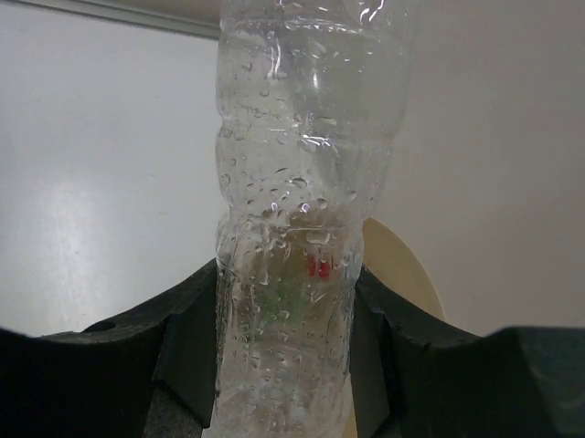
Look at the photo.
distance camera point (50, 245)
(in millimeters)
433 mm.
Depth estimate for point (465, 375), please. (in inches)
1.7 in.
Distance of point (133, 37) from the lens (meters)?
0.622 m.
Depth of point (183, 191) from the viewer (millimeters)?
548 mm.
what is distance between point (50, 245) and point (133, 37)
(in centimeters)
39.6 cm.
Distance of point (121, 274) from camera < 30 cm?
No.
